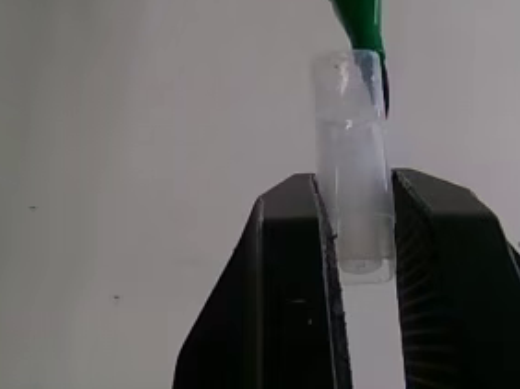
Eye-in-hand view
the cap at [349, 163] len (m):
0.03
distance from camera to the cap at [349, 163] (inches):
4
